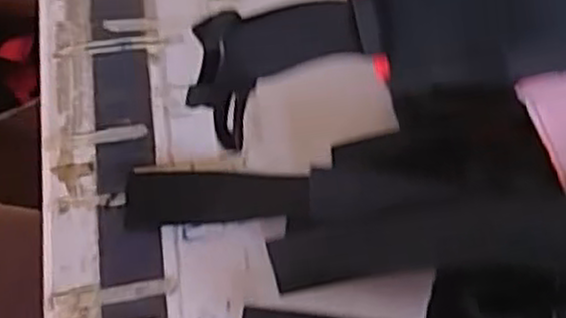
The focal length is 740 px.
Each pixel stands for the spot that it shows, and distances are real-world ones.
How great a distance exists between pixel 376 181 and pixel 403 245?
4.2 centimetres

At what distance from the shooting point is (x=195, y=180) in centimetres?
51.3

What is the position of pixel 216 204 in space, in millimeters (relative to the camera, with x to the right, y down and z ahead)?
(-43, 29, 503)

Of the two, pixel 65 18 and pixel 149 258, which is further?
pixel 65 18

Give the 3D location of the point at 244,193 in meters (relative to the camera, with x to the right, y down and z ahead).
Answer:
(-0.024, 0.022, 0.505)

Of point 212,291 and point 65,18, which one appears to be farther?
point 65,18

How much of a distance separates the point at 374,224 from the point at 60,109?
0.239 m

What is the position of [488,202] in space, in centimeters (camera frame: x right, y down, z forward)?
(11.7, 2.5, 41.4)

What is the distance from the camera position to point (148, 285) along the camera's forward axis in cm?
48.9

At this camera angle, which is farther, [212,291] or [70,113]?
[70,113]

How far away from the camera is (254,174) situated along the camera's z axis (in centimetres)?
51.7

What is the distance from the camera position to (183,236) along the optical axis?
0.496 metres

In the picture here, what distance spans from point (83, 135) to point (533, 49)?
323 mm

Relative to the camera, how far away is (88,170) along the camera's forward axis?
521 millimetres

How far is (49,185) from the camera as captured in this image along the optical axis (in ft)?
1.696

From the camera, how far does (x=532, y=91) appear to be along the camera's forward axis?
41.4cm

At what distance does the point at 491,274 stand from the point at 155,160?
240 millimetres

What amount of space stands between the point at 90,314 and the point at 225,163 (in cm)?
12.7

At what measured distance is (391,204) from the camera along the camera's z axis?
0.447 metres

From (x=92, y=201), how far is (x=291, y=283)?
0.472 feet

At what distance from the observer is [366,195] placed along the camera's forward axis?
452 mm
